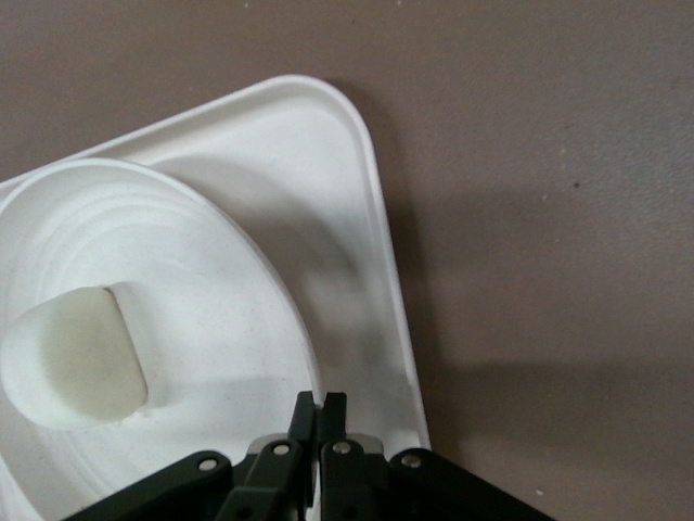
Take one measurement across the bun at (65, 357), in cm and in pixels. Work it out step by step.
Actual span ≈ 5.4 cm
Edge pixels: (44, 301), (90, 425)
Span in pixels = √((90 - 44)² + (425 - 301)²) = 132 px
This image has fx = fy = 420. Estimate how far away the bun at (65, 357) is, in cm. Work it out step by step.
Distance = focal length · actual span / span in pixels = 420 · 5.4 / 132 = 17.2 cm
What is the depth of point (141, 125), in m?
0.197
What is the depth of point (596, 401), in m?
0.142
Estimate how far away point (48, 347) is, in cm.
16.4
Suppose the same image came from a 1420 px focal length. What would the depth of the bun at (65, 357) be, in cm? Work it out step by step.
Distance = focal length · actual span / span in pixels = 1420 · 5.4 / 132 = 58.1 cm
